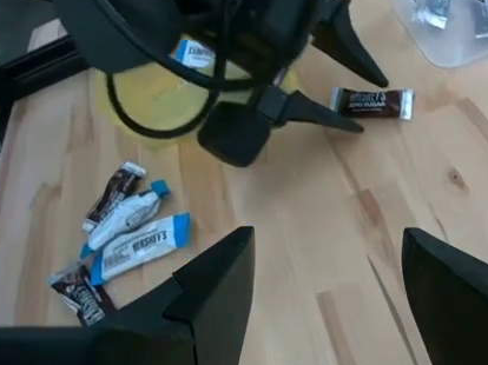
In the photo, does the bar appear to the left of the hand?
nope

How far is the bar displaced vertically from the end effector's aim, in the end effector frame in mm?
up: 6

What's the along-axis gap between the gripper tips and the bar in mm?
238

